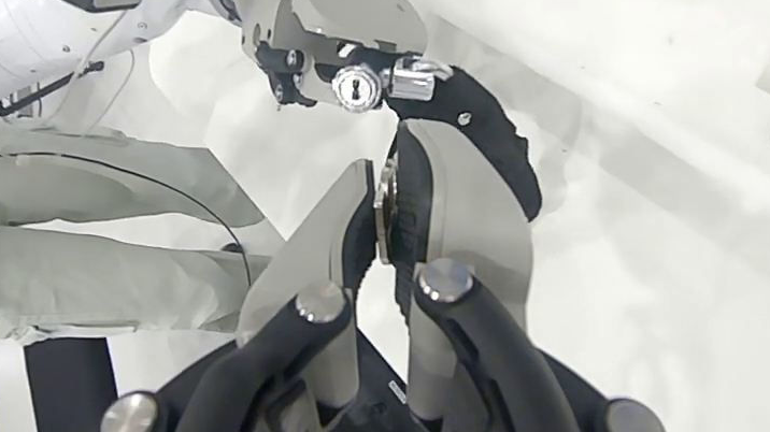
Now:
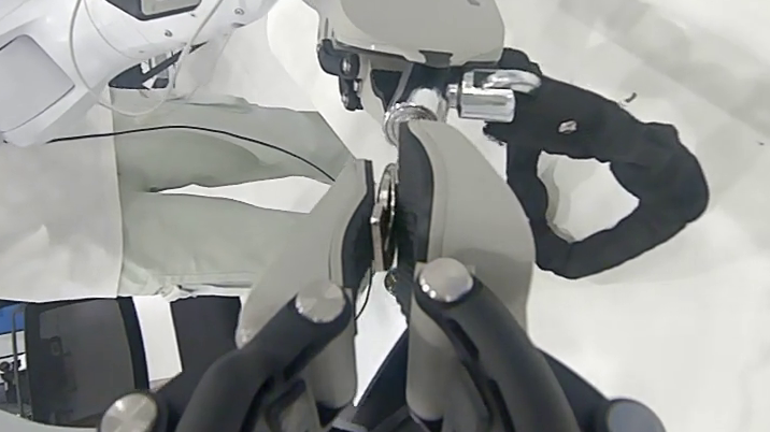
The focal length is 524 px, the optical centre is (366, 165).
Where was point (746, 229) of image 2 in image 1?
[556, 218]
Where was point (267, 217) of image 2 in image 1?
[138, 254]
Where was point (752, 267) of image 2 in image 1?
[561, 249]
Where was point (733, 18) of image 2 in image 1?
[537, 50]
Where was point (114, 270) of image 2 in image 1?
out of view
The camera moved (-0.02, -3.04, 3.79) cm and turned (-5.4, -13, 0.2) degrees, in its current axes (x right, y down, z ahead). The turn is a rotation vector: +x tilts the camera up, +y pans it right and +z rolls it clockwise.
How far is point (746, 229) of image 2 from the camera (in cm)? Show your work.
In image 1: (556, 218)
Lens distortion: small
With the camera's turn undone = (556, 218) rotated by (5.4, 13, -0.2) degrees = (704, 171)
Shift in y = 171 - 229 = -58 px
Pixels from centre = 171 - 165 = 6 px
Depth = (focal length * move down - pixels from centre * move ahead) / shift = (524 * (-3.04) - 6 * 3.79) / (-58) = (-1592.96 - 22.74) / (-58) = -1615.7 / (-58) = 27.9 cm
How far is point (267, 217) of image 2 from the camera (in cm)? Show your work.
In image 1: (138, 254)
Lens distortion: small
With the camera's turn undone = (138, 254) rotated by (5.4, 13, -0.2) degrees = (271, 200)
Shift in y = 200 - 217 = -17 px
Pixels from centre = 200 - 165 = 35 px
Depth = (focal length * move down - pixels from centre * move ahead) / shift = (524 * (-3.04) - 35 * 3.79) / (-17) = (-1592.96 - 132.65) / (-17) = -1725.61 / (-17) = 101.5 cm
